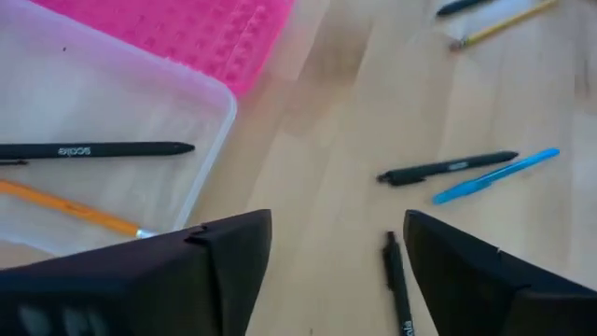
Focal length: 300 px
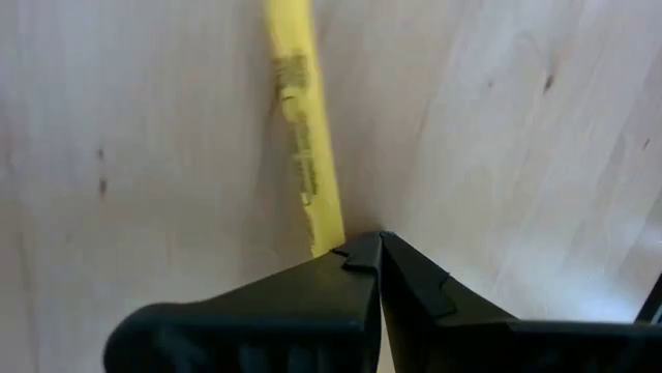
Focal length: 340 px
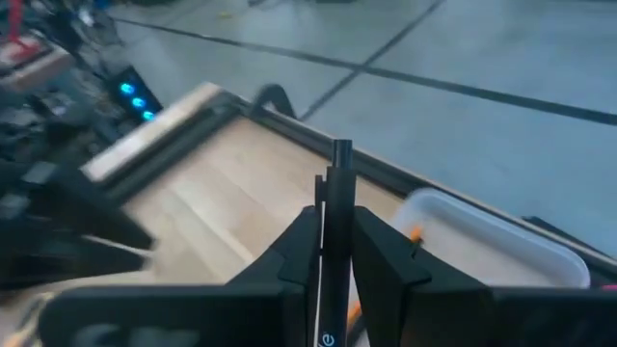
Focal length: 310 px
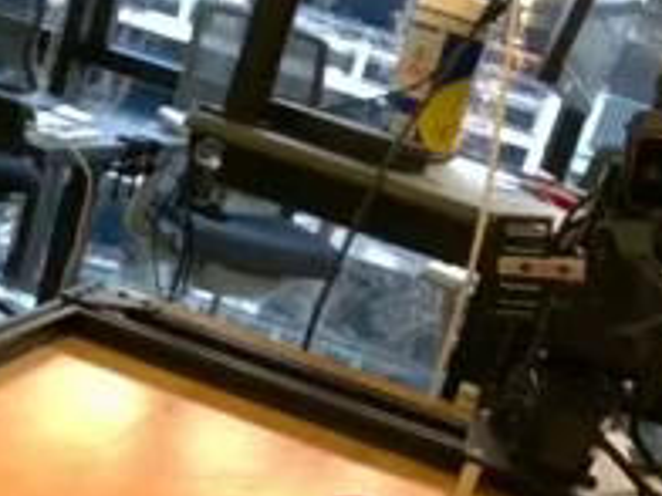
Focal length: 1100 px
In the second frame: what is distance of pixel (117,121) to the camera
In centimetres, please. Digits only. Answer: 7.6
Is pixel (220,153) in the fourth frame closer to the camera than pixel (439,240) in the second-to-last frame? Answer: No
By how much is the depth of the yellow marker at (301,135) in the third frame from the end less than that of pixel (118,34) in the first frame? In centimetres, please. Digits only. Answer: 14.2
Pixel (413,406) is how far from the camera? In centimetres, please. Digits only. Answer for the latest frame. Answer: 82.1
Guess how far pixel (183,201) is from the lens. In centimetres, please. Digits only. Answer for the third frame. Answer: 42.0
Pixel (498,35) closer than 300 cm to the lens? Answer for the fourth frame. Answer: Yes
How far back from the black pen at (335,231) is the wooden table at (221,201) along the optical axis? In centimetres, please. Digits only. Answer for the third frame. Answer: 29.9
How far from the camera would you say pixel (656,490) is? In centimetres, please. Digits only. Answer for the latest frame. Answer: 74.4
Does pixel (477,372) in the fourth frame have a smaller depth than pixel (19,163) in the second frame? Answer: No
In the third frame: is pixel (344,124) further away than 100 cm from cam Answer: Yes
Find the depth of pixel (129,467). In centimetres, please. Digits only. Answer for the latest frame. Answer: 59.6
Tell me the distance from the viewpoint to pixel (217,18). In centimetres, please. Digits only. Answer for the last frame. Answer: 304.9
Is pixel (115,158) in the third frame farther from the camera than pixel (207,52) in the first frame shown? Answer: Yes
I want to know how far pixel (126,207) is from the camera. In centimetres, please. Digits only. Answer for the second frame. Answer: 8.2
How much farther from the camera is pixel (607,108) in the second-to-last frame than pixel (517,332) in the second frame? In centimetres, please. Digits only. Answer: 138.0
